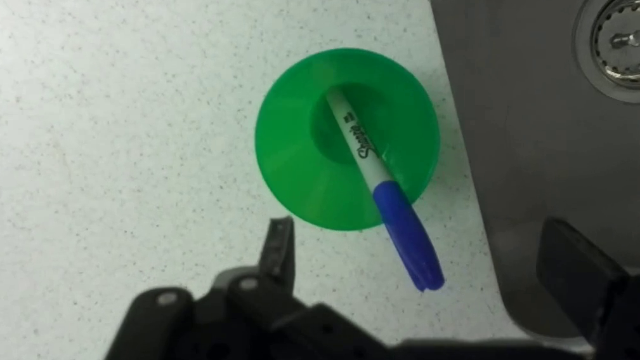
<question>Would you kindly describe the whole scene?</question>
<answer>A pale speckled countertop fills much of the view, with a grey sink and its drain on the right. On the counter is a round green dish holding a marker with a blue cap that extends over the rim. Dark parts of a gripper appear along the bottom of the photo.</answer>
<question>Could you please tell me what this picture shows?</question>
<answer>It shows a blue-capped marker resting in a round green dish on a speckled countertop beside a metal sink, with dark gripper fingers in the foreground.</answer>
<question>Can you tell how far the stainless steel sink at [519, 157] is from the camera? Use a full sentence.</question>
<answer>The camera is separated from the stainless steel sink at [519, 157] by 269 mm.</answer>
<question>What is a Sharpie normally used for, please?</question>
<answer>Writing or marking on surfaces.</answer>
